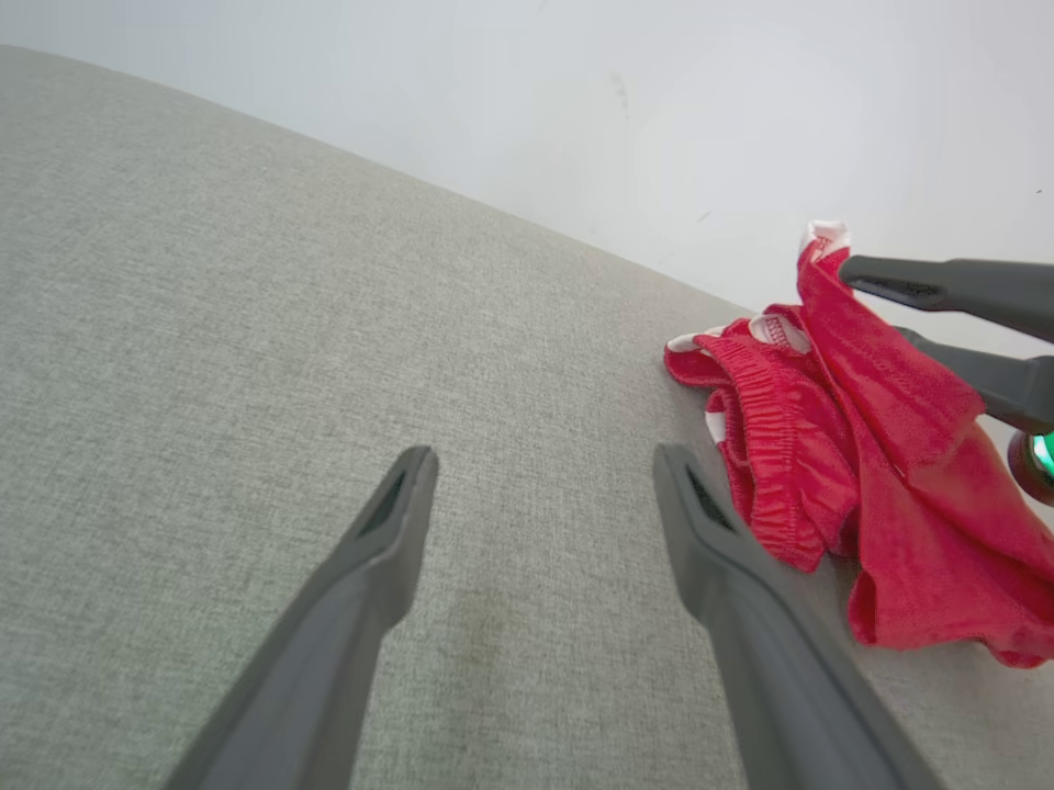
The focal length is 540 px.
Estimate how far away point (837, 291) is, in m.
0.184
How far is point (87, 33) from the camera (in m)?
0.524
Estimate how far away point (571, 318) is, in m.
0.272
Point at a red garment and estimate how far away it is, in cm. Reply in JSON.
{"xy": [866, 473], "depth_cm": 18.0}
